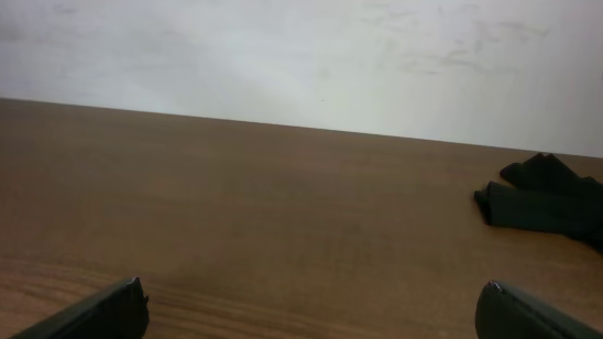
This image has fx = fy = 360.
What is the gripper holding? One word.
Nothing
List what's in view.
A brown wooden surface, a pale wall or panel, a dark cloth-like item and two dark gripper fingertips.
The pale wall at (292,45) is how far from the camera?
~57.9 cm
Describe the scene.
A mostly bare brown wooden surface fills much of the view, with a pale, slightly marked wall or panel behind it. A dark, crumpled cloth-like item lies at the right edge. Two dark gripper fingertips show in the bottom corners.
